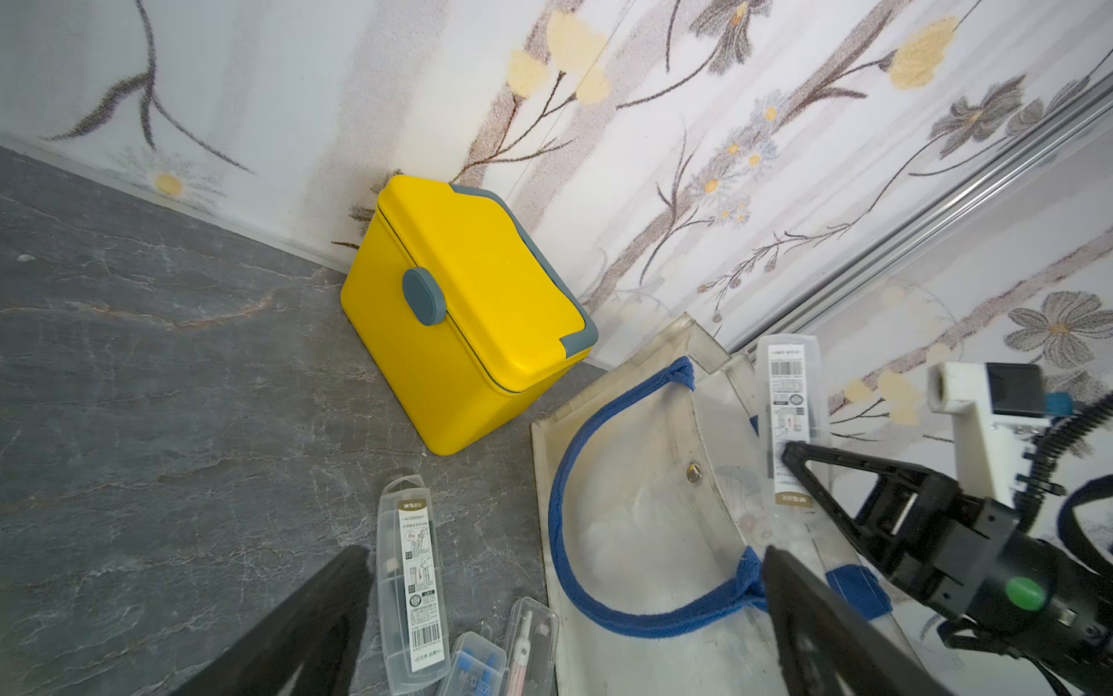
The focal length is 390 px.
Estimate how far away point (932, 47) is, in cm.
46.1
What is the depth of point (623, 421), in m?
0.329
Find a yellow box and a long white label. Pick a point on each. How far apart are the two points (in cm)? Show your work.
Yellow box: at (473, 325), depth ≈ 30.9 cm
Long white label: at (423, 607), depth ≈ 28.8 cm
Gap across the image ≈ 19.9 cm
Depth gap = 30.9 - 28.8 = 2.1 cm
Distance = √(gap across the image² + depth gap²) = √(19.9² + 2.1²) = 20.0 cm
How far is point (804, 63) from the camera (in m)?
0.443
